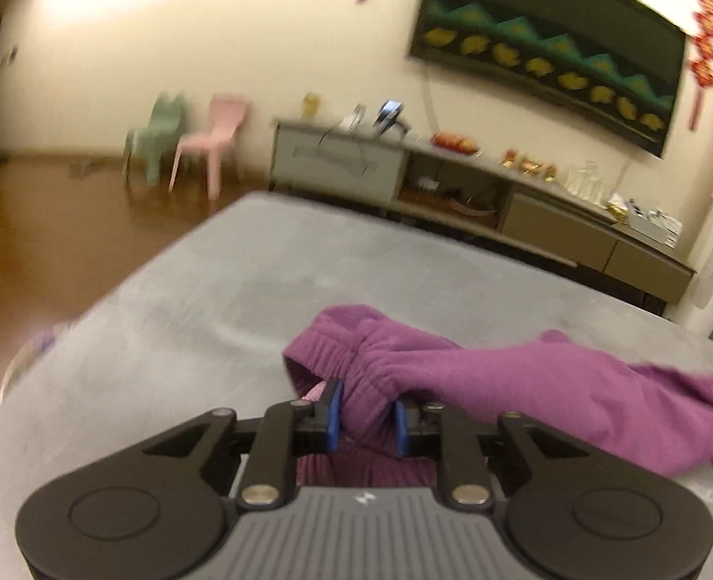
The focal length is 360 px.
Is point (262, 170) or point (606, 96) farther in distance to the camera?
point (262, 170)

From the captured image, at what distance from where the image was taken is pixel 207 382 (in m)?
0.268

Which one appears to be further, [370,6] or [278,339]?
[370,6]

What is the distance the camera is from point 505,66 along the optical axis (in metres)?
1.295

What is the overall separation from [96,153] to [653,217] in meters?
3.884

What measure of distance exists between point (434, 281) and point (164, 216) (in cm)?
148.8

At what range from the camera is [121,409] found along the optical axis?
223 mm

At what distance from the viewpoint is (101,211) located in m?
1.452

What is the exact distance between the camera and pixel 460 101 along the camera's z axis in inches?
60.04

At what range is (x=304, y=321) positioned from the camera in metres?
0.350

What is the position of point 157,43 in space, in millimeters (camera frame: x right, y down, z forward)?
(-1332, -1652, 1645)

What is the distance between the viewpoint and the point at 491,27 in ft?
3.960

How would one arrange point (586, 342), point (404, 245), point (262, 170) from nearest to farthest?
point (586, 342) → point (404, 245) → point (262, 170)

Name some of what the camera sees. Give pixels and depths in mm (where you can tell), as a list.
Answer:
- green chair (160,132): 1733 mm
- pink chair (212,137): 1766 mm
- long sideboard (460,189): 1650 mm
- purple garment (531,380)

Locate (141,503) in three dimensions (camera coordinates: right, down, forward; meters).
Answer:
(-0.042, 0.041, 0.050)

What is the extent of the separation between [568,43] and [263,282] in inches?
68.32

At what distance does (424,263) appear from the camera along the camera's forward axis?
19.34 inches

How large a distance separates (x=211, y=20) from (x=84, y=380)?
7.331ft
